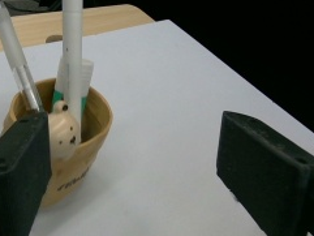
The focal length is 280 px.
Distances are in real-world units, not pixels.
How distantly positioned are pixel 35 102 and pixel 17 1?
66.38 inches

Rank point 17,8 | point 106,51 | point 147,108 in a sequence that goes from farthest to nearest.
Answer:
point 17,8 > point 106,51 > point 147,108

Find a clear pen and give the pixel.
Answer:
[12,52]

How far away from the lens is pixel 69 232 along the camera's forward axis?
0.220 m

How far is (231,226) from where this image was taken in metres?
0.297

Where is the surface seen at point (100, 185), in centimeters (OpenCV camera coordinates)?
(-5.3, 6.3, 26.1)

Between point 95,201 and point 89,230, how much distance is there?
26 mm

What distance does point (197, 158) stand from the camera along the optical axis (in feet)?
1.121

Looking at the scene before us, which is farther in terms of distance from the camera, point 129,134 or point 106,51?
point 106,51

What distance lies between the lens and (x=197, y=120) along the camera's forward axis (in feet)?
1.280

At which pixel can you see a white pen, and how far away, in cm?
(72, 33), 16.9 cm

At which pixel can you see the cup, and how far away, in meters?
[64, 150], 0.159 meters

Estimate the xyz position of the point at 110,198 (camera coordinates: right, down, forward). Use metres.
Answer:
(-0.043, 0.074, 0.256)

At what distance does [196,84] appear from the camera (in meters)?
0.451

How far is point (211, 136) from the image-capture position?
38.0 cm

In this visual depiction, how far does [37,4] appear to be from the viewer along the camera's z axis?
1606 mm

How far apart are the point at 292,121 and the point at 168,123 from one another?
9.34 inches

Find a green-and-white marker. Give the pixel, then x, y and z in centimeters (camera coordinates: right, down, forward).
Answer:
(87, 78), at (-5.1, -2.9, 20.4)

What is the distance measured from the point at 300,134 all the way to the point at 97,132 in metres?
0.359

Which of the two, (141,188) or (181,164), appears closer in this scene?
(141,188)

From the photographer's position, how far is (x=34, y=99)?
0.605 ft
